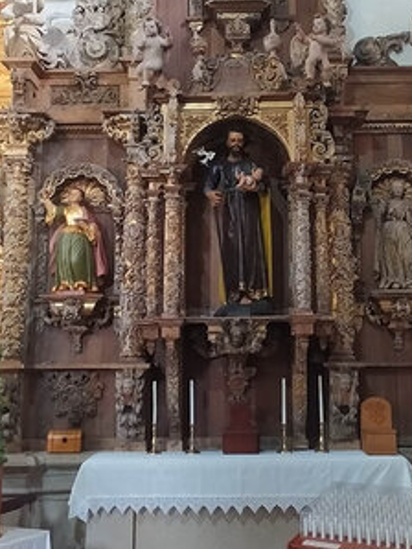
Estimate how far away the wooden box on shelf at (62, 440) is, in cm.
721.9
